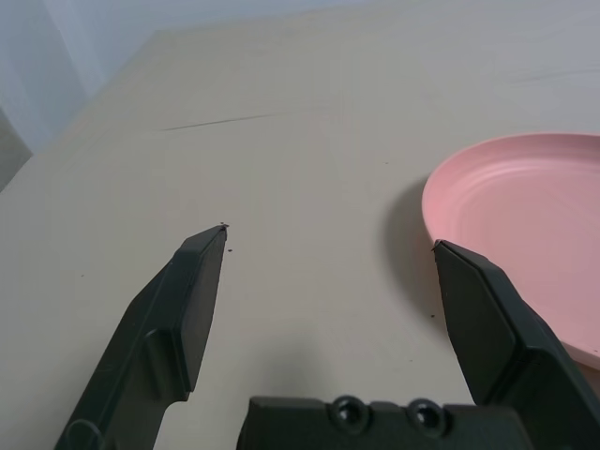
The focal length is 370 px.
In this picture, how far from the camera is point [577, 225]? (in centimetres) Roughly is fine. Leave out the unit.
22

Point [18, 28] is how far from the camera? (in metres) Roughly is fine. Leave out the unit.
0.59

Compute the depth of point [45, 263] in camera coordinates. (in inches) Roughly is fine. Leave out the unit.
10

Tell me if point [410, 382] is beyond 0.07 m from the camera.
Yes

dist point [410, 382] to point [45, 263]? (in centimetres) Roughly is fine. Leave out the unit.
25

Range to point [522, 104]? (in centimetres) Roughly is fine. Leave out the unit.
33

